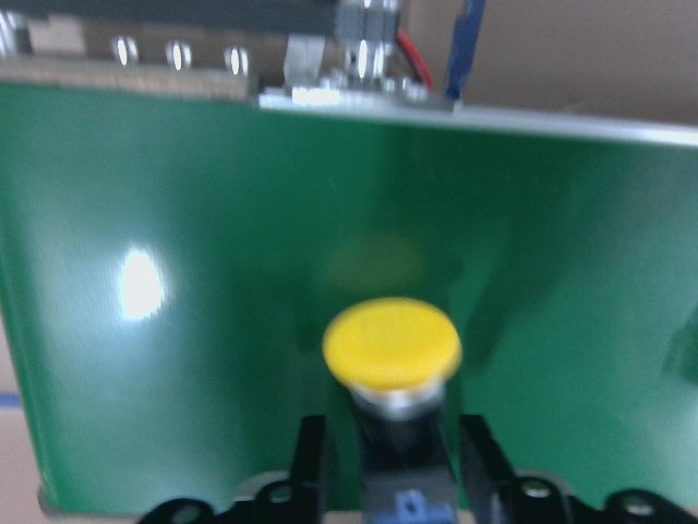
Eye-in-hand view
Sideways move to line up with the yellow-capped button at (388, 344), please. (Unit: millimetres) left: 2 millimetres
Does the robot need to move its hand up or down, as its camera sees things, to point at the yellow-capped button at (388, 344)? up
